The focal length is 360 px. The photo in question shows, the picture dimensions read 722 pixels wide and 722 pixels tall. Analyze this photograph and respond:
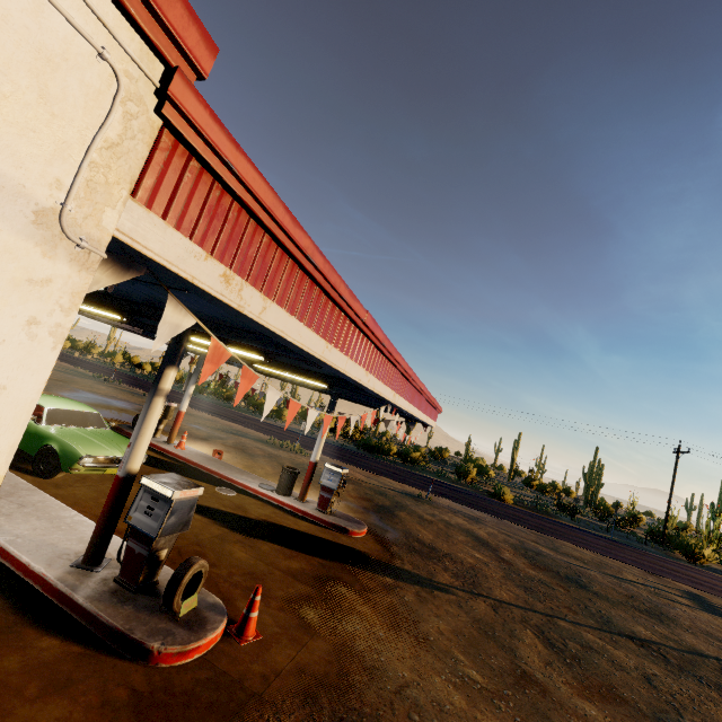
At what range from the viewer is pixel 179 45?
159cm

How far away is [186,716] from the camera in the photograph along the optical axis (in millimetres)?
3846

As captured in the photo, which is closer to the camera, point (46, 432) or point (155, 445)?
point (46, 432)

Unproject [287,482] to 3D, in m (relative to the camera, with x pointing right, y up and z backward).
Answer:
(-2.53, -4.15, -12.37)

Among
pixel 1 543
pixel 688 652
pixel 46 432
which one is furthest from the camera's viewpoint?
pixel 688 652

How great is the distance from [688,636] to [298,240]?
51.4 feet

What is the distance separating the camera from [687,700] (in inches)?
284

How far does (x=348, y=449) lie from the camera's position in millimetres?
32438

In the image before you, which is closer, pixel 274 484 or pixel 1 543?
pixel 1 543

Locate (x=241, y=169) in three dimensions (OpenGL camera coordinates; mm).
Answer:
(-683, 1098, -2072)

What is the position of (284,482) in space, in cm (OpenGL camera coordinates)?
(-261, -415, -1237)

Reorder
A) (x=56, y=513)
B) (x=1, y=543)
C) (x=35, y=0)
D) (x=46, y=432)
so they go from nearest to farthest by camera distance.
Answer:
(x=35, y=0)
(x=1, y=543)
(x=56, y=513)
(x=46, y=432)

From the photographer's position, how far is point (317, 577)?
26.0ft

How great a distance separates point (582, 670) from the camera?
7301mm

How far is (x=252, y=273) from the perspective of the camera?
251 centimetres

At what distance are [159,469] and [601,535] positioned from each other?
2934cm

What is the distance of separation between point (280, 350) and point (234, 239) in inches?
127

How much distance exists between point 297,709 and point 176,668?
1.56m

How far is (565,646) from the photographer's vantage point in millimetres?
8031

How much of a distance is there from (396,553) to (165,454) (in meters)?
9.21

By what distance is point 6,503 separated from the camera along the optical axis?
6.45 m

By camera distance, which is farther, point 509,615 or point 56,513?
point 509,615

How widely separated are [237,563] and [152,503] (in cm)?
294
